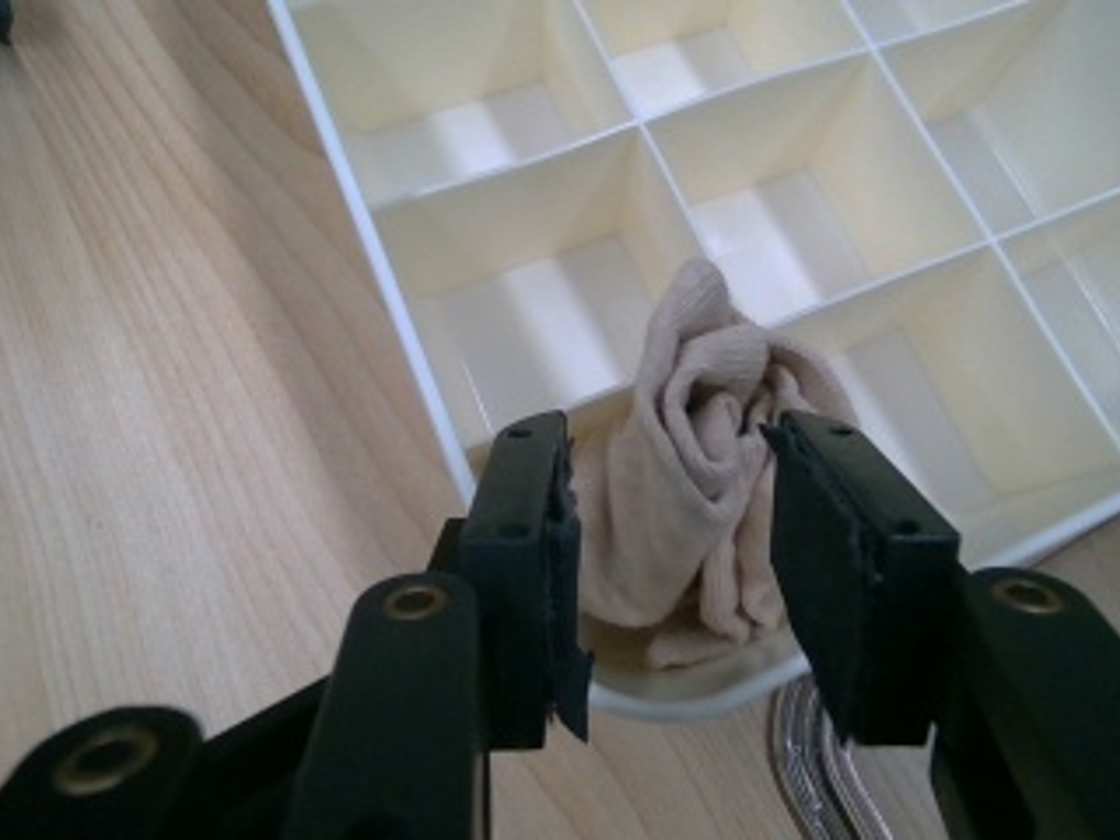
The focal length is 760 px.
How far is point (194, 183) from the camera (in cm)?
21.6
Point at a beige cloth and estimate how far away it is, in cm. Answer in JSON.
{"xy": [673, 470], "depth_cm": 12.9}
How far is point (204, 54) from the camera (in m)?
0.229
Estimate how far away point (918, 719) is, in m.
0.075
